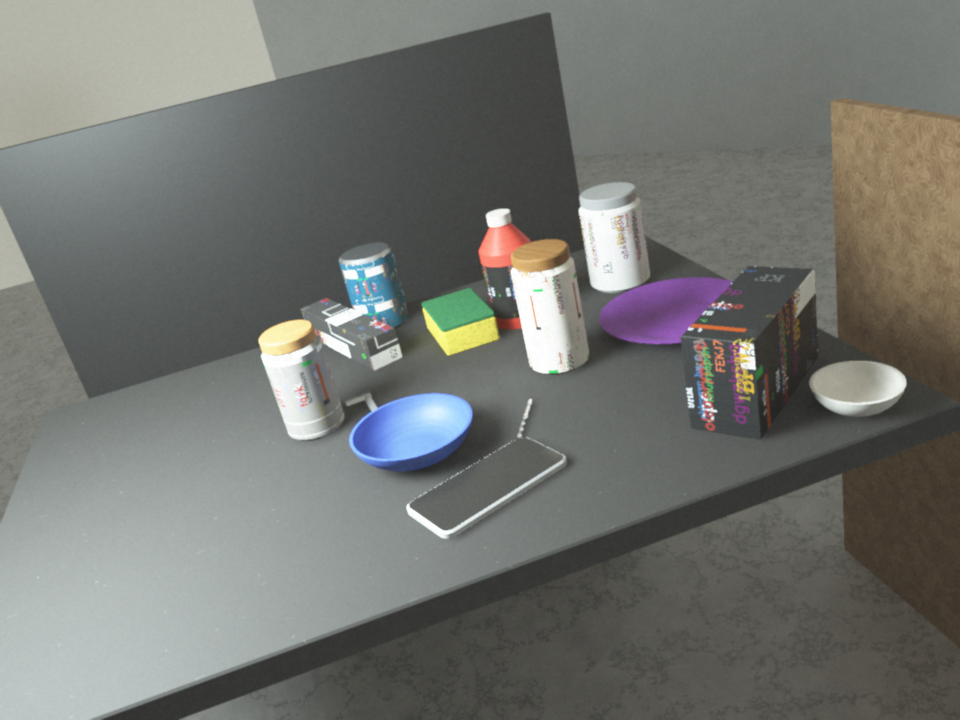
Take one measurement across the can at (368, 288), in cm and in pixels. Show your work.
True size ≈ 6.9 cm
Edge pixels: (349, 294), (399, 281)
Apparent size = √((399 − 349)² + (294 − 281)²) = 52 px
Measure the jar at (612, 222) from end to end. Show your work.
True size ≈ 14.2 cm
Edge pixels: (607, 184), (621, 291)
Apparent size = √((621 − 607)² + (291 − 184)²) = 108 px
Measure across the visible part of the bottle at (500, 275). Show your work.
True size ≈ 14.7 cm
Edge pixels: (496, 322), (508, 210)
Apparent size = √((508 − 496)² + (322 − 210)²) = 113 px
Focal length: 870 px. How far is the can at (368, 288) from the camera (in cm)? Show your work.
Depth = focal length × true size ÷ apparent size = 870 × 6.9 ÷ 52 = 115.4 cm
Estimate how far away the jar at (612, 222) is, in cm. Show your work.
Depth = focal length × true size ÷ apparent size = 870 × 14.2 ÷ 108 = 114.4 cm
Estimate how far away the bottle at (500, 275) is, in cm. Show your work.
Depth = focal length × true size ÷ apparent size = 870 × 14.7 ÷ 113 = 113.2 cm
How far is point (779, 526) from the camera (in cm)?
187.0
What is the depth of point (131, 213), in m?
1.398
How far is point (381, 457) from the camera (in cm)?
89.5
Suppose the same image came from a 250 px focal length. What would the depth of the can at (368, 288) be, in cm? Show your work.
Depth = focal length × true size ÷ apparent size = 250 × 6.9 ÷ 52 = 33.2 cm
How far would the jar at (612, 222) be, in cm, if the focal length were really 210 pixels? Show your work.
Depth = focal length × true size ÷ apparent size = 210 × 14.2 ÷ 108 = 27.6 cm
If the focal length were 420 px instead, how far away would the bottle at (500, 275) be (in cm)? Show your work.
Depth = focal length × true size ÷ apparent size = 420 × 14.7 ÷ 113 = 54.6 cm
